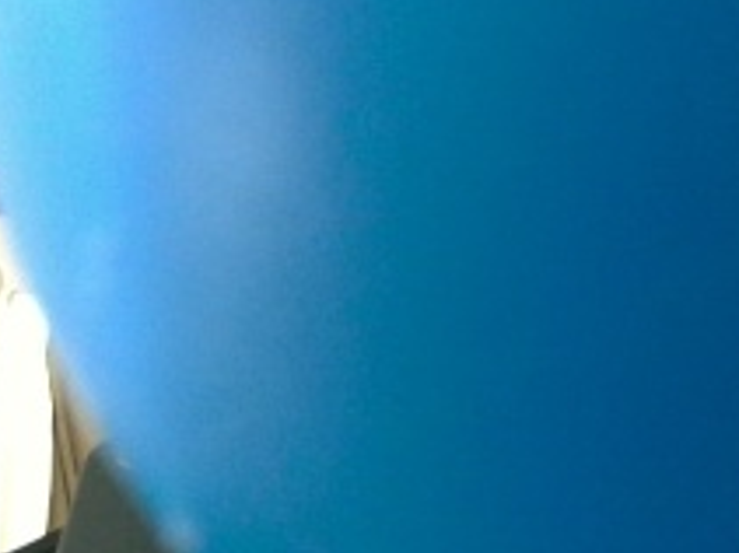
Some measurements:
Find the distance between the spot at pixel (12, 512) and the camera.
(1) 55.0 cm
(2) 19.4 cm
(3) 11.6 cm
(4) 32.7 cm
(4) 32.7 cm
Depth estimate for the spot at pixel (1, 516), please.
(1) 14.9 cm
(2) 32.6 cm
(2) 32.6 cm
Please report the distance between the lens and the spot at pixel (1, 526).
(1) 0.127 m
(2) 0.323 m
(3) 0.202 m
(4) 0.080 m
(2) 0.323 m
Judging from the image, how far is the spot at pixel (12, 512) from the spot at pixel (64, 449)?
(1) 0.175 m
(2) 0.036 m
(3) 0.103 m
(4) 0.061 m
(2) 0.036 m
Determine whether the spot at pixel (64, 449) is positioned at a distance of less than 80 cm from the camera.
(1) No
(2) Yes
(2) Yes
